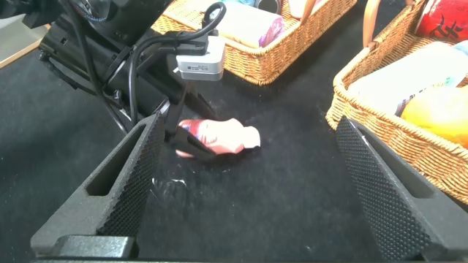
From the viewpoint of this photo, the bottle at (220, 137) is 30.7 cm away.
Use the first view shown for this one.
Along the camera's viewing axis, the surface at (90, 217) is 7.2 cm out.
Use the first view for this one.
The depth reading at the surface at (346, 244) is 24.3 cm.
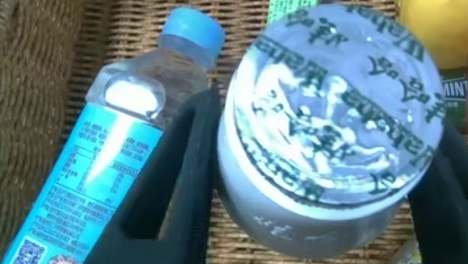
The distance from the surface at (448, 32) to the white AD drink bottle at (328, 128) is 14.2 cm.
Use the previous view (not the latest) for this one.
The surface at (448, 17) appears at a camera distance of 33.2 cm.
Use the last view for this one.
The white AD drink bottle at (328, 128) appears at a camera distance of 8.5 cm.
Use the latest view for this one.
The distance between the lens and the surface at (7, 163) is 21.7 cm.
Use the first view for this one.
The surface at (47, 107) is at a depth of 46.5 cm.
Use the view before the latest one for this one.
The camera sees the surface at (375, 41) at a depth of 30.2 cm.
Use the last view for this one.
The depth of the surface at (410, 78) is 8.9 cm.
